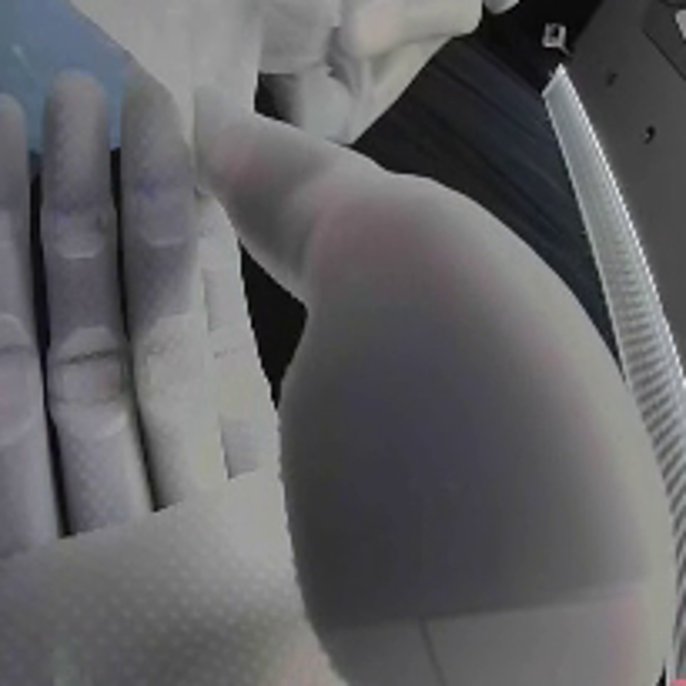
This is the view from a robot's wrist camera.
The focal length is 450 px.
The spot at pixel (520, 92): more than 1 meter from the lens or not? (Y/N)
Y
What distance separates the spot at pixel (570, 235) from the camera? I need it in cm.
179.0 centimeters
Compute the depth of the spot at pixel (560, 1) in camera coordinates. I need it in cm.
226.0 centimeters
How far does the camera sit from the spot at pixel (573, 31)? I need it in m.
2.353 meters
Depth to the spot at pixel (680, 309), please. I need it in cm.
142.0 centimeters
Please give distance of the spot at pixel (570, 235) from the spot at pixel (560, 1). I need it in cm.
143.1 centimeters
